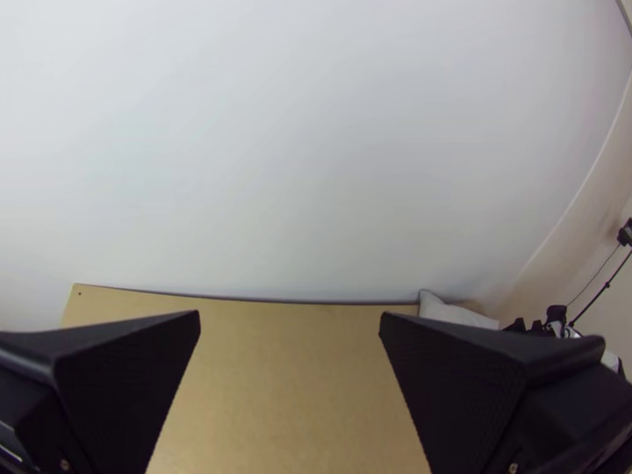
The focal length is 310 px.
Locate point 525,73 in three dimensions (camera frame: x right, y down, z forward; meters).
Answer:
(0.441, -0.336, 0.445)

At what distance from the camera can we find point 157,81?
1.100 feet

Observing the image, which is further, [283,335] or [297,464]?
[283,335]

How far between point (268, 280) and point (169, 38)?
1.678 ft

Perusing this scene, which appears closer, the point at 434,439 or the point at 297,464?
the point at 434,439

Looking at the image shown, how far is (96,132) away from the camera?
349mm

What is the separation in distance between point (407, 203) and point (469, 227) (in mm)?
246

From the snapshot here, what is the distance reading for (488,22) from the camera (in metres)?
0.36

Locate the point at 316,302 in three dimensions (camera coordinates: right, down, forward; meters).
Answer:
(0.002, 0.165, 0.756)

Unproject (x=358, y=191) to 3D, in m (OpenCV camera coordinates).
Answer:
(0.080, -0.084, 0.561)

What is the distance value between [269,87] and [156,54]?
0.17 meters

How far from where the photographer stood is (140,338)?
0.205 feet

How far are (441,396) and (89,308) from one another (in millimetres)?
653

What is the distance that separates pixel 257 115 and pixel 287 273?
0.35 meters

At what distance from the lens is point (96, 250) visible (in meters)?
0.48

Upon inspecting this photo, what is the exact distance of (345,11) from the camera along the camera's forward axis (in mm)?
336

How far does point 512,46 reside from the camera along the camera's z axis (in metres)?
0.40

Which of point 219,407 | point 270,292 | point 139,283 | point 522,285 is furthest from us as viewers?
point 522,285

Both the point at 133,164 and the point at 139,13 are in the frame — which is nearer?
the point at 139,13

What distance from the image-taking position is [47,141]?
1.055 feet

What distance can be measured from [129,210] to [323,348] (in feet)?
1.57

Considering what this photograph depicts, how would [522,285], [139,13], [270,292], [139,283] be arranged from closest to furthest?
1. [139,13]
2. [139,283]
3. [270,292]
4. [522,285]

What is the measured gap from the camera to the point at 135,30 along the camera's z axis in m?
0.28
